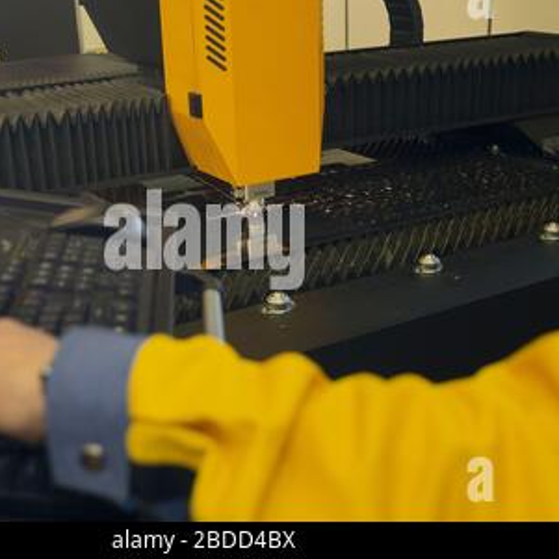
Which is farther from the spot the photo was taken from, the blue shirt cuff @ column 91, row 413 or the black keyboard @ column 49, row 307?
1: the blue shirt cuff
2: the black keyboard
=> 2
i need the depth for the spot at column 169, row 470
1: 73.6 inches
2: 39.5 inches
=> 2
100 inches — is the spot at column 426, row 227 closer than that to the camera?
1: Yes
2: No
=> 1
